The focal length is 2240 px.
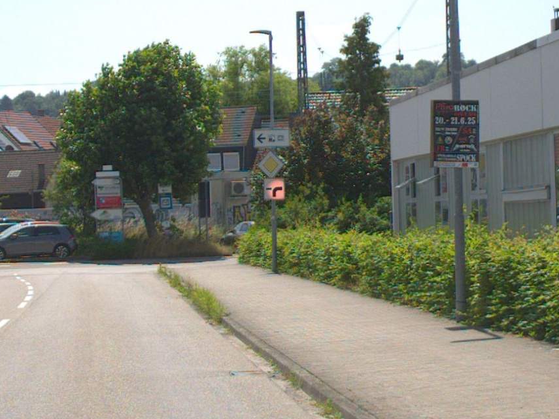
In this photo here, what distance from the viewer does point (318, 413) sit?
1813cm

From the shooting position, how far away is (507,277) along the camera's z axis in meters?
27.9

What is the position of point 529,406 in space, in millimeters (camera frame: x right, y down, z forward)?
(1850, 1443, 16547)

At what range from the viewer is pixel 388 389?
18.9m

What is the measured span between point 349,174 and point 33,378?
52.7m

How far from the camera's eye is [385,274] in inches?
1616

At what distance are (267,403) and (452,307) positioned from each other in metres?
13.0

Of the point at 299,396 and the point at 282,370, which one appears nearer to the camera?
the point at 299,396

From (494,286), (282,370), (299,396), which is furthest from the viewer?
(494,286)

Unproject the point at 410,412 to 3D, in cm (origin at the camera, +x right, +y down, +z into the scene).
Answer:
(97, 148, 1642)

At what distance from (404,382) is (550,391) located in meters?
2.05

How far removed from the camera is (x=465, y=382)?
18978mm

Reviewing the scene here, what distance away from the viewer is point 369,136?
2946 inches

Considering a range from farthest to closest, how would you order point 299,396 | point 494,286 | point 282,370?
point 494,286, point 282,370, point 299,396

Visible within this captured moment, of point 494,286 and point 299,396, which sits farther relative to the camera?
point 494,286

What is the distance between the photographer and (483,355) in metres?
22.4

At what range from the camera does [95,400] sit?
1942cm

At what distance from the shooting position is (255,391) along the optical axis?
20.6m

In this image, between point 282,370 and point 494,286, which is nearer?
point 282,370

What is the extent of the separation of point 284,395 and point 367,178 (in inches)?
2138

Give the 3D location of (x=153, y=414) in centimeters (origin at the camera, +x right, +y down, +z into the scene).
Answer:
(-101, 164, 1808)

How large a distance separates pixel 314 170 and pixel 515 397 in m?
57.7

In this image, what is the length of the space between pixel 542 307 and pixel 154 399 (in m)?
7.38
